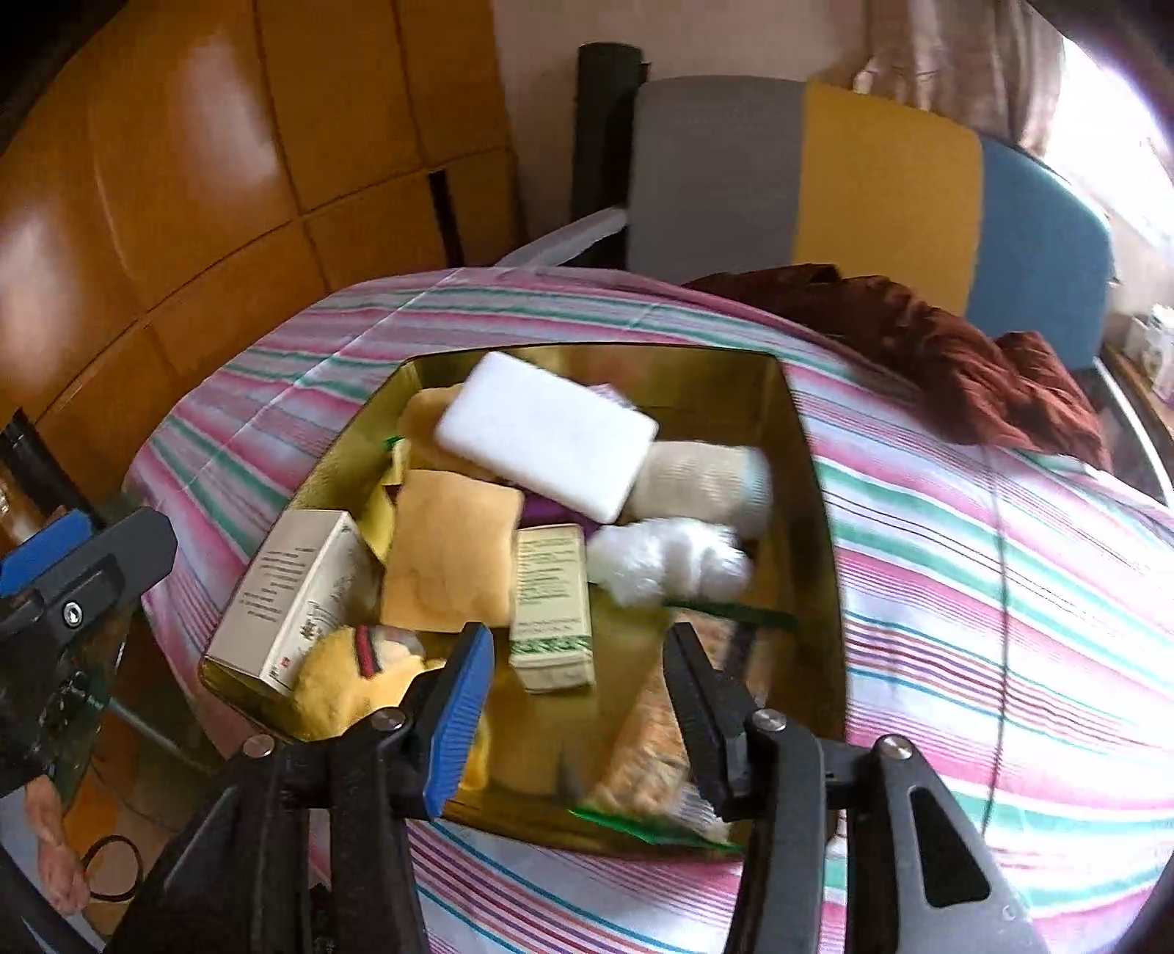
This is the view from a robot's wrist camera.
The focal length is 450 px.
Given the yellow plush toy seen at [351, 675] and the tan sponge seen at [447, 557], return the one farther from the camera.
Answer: The tan sponge is farther.
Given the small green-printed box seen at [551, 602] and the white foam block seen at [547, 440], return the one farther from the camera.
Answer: The white foam block is farther.
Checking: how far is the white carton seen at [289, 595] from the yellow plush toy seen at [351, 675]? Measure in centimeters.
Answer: 6.0 cm
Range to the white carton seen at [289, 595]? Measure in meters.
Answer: Around 0.170 m.
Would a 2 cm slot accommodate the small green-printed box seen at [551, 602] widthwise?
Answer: Nope.
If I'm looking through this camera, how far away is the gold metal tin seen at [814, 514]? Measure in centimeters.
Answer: About 18.3 cm.
